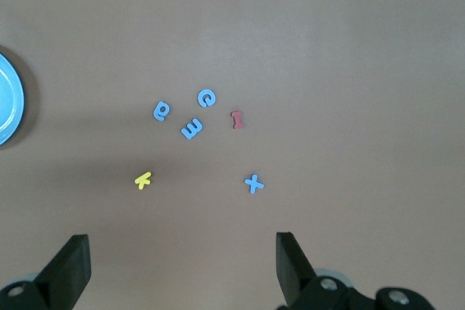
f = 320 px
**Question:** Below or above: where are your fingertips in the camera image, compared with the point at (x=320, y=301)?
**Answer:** above

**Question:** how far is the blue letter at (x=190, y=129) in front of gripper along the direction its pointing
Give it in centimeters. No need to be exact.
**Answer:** 42

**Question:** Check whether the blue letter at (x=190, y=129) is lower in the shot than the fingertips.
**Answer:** no

